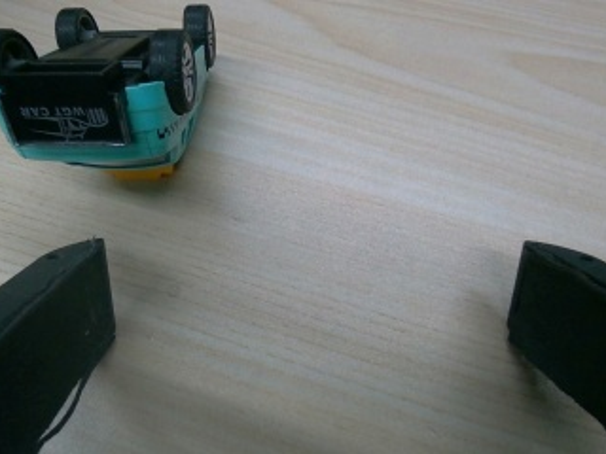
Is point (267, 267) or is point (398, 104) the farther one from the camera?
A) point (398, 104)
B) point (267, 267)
A) point (398, 104)
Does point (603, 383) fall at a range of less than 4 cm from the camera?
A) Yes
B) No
B) No
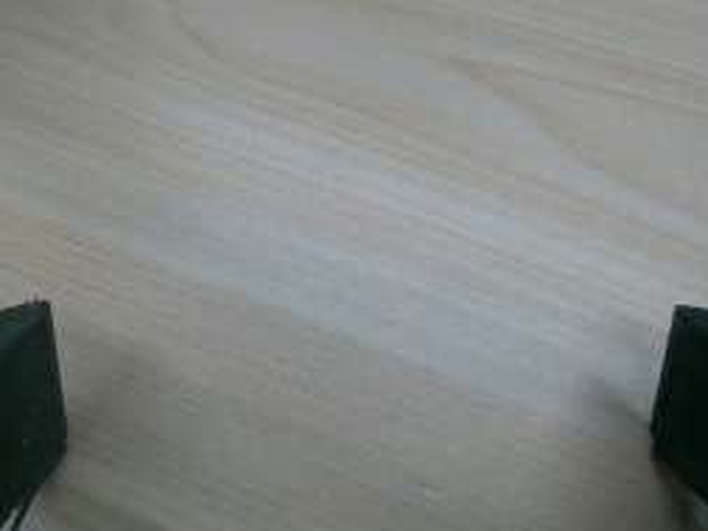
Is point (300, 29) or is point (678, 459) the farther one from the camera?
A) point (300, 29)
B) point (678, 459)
A) point (300, 29)
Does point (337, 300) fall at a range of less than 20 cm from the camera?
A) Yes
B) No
A) Yes
